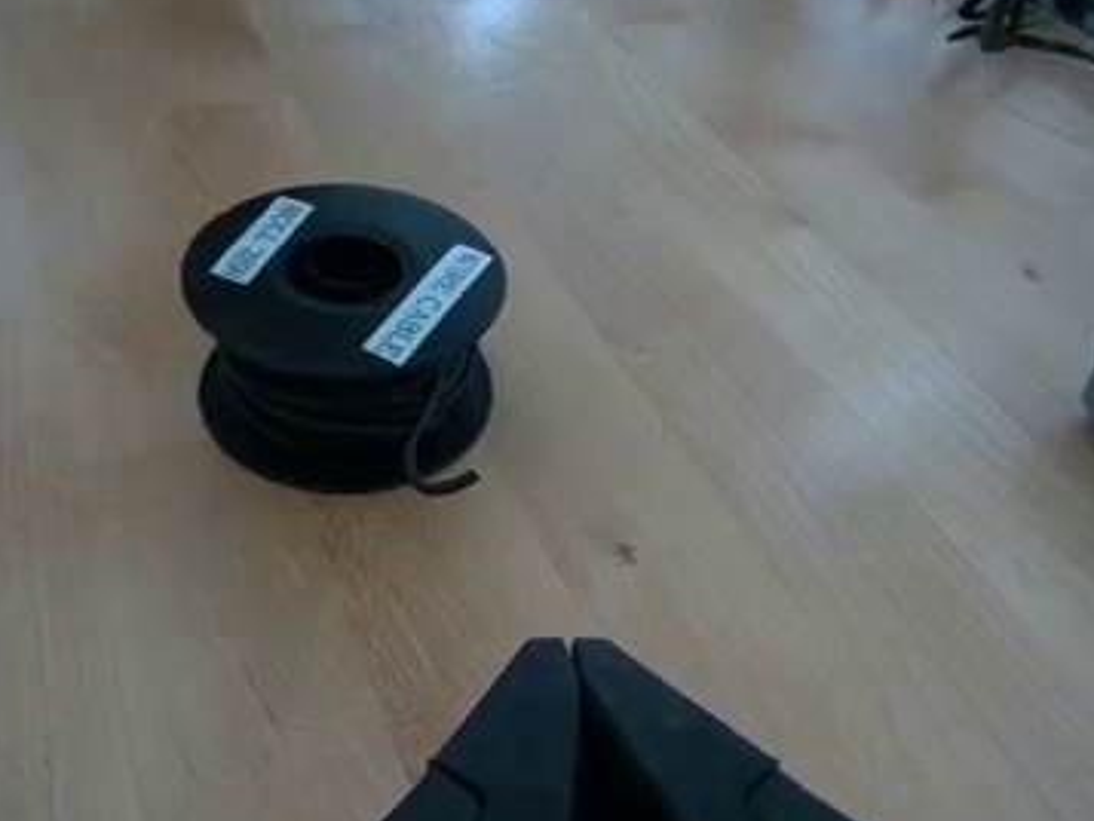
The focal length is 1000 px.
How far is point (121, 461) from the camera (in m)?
0.21
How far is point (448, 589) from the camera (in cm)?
19.7
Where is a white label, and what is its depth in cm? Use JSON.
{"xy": [415, 317], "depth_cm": 20.0}
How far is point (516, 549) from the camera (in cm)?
20.6
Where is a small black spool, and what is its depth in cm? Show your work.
Location: (338, 277)
Edge pixels: (216, 338), (479, 338)
Size in pixels = 479 − 216 = 263 px
Actual size ≈ 5.1 cm
Distance = focal length × actual size ÷ size in pixels = 1000 × 5.1 ÷ 263 = 19.4 cm
